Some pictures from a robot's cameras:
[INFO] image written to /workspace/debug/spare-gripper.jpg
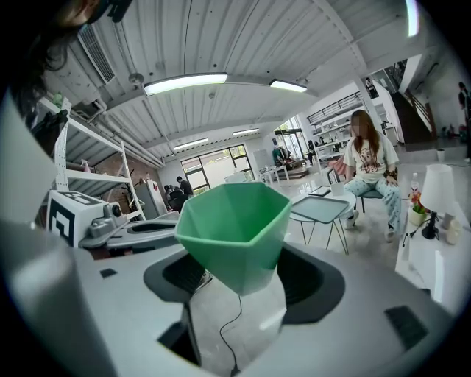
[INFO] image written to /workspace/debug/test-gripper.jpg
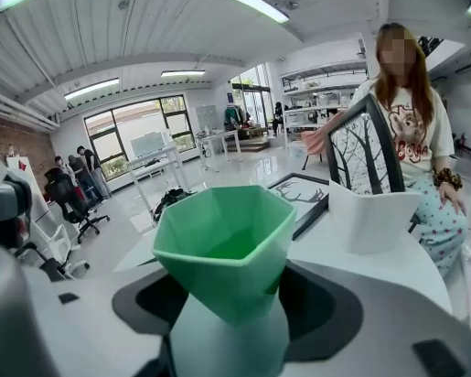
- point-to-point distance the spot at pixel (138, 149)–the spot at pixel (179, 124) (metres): 3.3
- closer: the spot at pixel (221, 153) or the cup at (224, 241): cup at (224, 241)
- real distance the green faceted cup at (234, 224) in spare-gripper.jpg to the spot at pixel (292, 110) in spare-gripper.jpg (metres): 5.3
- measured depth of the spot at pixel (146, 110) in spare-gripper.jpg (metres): 1.6
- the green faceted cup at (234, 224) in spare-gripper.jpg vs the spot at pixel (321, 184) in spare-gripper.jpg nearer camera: green faceted cup at (234, 224) in spare-gripper.jpg
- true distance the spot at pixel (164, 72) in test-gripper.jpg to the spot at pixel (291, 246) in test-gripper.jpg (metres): 3.8
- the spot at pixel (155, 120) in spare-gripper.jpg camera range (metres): 2.0
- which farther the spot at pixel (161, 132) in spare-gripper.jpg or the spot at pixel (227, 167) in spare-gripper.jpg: spot at pixel (227, 167) in spare-gripper.jpg
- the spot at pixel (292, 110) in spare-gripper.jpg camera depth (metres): 3.8
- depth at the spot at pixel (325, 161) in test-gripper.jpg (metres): 2.3
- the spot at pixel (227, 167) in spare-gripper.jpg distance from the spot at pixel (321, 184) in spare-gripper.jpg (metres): 3.8
